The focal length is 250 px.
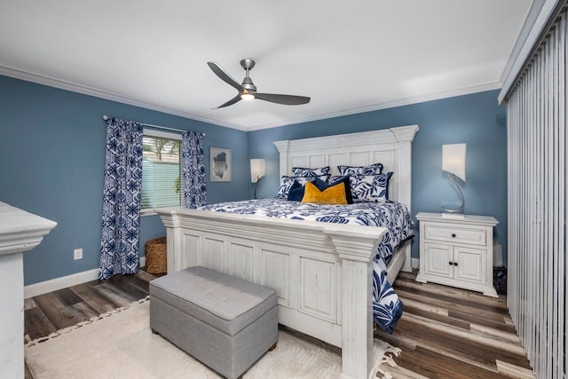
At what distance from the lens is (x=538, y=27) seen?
4.45 feet

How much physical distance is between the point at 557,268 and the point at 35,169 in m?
4.23

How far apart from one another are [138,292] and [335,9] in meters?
3.18

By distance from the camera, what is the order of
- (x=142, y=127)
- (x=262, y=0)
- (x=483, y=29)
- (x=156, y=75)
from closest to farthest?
(x=262, y=0) < (x=483, y=29) < (x=156, y=75) < (x=142, y=127)

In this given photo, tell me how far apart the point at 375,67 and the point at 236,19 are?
1458 millimetres

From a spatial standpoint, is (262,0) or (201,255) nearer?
(262,0)

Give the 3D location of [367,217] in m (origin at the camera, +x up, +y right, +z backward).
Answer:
(-0.23, 0.67, -2.03)

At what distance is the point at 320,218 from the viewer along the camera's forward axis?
6.40 ft

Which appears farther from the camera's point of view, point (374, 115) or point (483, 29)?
point (374, 115)

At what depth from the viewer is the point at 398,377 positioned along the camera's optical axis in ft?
4.99

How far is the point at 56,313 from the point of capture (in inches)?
89.7

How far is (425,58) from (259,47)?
153cm

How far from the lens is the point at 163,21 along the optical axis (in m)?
1.80

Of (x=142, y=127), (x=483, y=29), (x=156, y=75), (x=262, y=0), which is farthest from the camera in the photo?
(x=142, y=127)

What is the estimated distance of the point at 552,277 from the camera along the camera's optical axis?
1280 millimetres

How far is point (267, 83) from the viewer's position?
2.90 metres

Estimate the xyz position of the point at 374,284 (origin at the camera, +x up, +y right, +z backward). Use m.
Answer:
(-0.61, 0.58, -1.62)

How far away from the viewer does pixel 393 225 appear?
258 cm

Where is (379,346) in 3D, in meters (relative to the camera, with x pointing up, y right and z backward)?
(-1.12, 0.68, -1.80)

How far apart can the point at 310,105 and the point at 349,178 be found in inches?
50.3

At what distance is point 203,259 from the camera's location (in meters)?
2.33

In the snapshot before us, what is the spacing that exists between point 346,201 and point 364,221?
1085 millimetres

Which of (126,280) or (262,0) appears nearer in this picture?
(262,0)
